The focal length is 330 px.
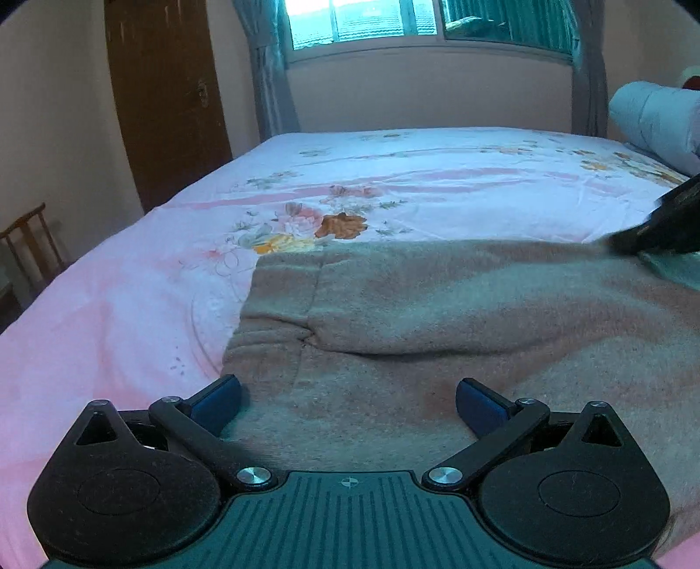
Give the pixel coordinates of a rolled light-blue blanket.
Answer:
(656, 122)

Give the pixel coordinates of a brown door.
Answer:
(166,96)

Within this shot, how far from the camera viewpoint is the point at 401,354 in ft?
0.531

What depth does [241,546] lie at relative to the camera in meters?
0.042

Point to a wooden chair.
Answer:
(31,245)

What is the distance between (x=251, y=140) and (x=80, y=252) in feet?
4.208

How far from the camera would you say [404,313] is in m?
0.176

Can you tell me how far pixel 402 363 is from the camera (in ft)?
0.519

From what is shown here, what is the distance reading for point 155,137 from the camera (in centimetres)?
168.0

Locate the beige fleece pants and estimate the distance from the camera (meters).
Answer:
[437,314], 0.172 meters

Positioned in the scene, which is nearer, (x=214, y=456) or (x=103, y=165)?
(x=214, y=456)

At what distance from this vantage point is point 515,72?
1247mm

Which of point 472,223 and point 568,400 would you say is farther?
point 472,223

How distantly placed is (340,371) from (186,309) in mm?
173

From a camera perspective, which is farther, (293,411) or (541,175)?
(541,175)

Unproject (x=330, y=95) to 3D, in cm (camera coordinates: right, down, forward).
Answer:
(-10.3, -108.6, 147.9)

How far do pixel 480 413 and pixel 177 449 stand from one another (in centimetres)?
10.3

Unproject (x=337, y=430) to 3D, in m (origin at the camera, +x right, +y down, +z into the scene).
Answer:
(-0.005, 0.052, 0.127)

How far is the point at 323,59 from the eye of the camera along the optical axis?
1369mm

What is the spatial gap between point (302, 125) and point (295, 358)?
1761 millimetres

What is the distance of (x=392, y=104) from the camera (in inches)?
57.55
